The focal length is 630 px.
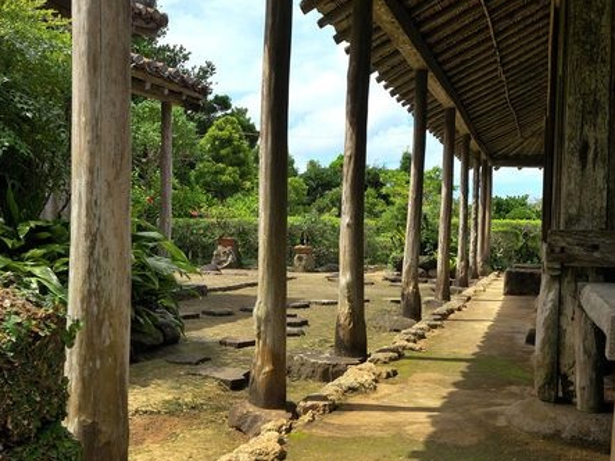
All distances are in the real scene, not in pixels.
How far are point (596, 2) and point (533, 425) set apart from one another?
3.02 meters

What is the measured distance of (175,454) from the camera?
163 inches

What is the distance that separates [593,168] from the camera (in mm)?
4463

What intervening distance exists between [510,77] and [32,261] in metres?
9.39

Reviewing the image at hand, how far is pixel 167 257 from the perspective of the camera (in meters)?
7.96

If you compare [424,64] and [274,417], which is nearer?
[274,417]

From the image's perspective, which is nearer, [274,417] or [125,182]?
[125,182]

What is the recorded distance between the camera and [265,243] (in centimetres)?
471

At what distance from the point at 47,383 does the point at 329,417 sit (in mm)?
2874

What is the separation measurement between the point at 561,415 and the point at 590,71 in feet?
7.98

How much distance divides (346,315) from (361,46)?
8.99 ft

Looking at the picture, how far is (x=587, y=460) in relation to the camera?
377 centimetres

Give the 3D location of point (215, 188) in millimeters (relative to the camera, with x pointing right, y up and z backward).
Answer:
(-4280, 1966, -29563)

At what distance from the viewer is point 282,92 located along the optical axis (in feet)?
15.6

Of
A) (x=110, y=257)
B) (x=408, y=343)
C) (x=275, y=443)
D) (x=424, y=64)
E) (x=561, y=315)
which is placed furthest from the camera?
(x=424, y=64)

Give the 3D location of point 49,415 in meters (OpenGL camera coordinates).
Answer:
(-0.92, -0.66, -2.23)

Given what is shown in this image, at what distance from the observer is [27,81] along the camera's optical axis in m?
5.84

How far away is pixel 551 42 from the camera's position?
29.9 feet

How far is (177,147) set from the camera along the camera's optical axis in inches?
915

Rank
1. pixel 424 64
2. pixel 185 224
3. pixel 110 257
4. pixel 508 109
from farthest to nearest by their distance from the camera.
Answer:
pixel 185 224, pixel 508 109, pixel 424 64, pixel 110 257

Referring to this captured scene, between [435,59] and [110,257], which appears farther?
[435,59]

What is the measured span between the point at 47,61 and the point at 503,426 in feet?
16.5

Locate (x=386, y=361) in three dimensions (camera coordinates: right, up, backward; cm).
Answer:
(82, -136, -649)
